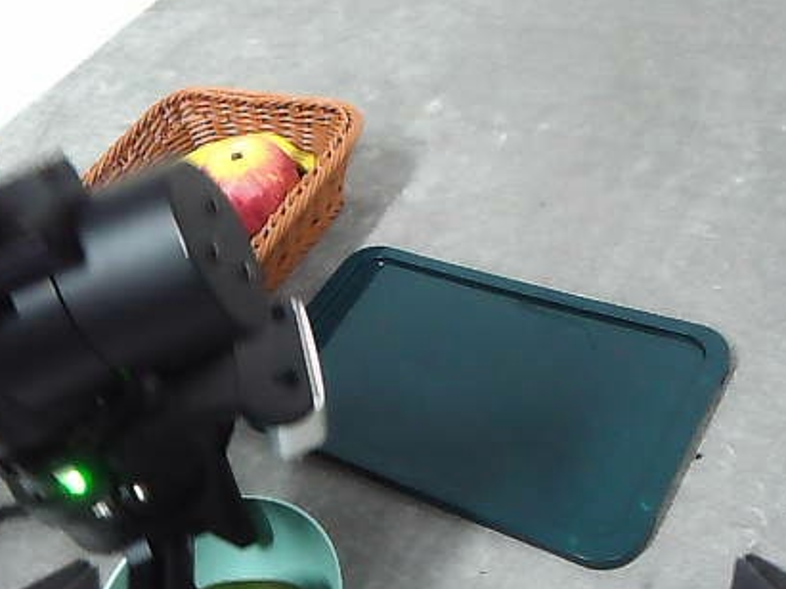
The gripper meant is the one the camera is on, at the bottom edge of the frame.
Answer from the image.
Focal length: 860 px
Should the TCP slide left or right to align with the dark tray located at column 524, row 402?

right

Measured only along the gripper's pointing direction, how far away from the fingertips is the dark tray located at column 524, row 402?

353 millimetres

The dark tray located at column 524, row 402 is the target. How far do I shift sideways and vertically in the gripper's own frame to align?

63 millimetres to the right, 120 millimetres down

